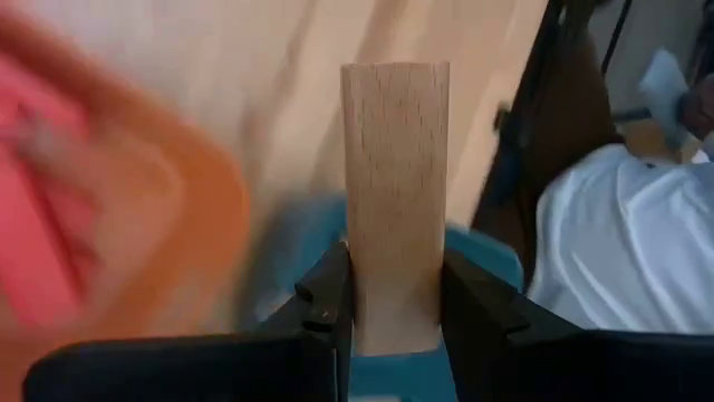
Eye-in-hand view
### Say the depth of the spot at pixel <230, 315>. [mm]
245

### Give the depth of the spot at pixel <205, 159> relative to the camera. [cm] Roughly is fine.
22

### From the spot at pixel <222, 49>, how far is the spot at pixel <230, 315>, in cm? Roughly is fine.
17

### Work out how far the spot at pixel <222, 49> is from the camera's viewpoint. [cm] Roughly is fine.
21

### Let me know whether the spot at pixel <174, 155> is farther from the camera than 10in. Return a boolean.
False

